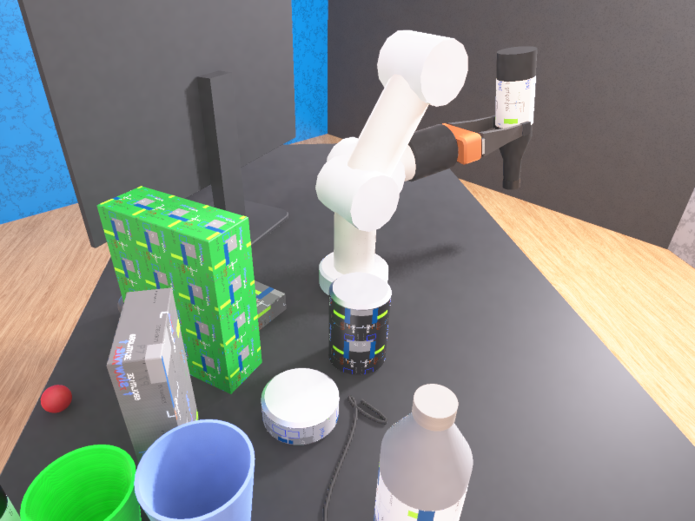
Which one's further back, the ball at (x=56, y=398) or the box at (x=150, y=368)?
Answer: the ball
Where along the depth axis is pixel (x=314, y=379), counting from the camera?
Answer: Its depth is about 54.2 centimeters.
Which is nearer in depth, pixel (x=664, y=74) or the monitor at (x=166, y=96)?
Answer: The monitor at (x=166, y=96) sits closer.
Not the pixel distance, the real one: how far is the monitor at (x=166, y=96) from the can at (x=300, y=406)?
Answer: They're about 47.9 centimeters apart.
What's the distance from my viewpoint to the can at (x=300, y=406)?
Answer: Roughly 50.9 centimeters.
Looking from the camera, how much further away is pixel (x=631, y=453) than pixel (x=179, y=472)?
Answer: It's 10.6 centimeters farther away.
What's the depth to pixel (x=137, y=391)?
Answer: The depth is 37.3 centimeters.
